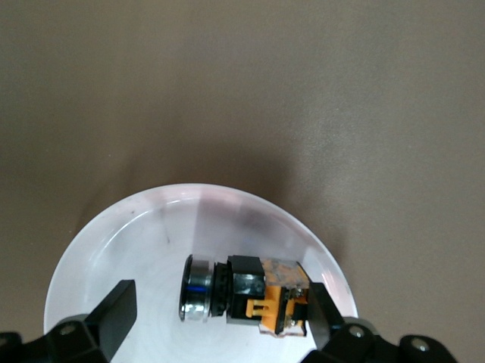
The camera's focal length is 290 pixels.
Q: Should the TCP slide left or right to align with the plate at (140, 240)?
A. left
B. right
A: A
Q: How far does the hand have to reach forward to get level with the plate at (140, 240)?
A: 0.021 m
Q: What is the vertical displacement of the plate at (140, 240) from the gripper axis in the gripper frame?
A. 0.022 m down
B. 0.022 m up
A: B
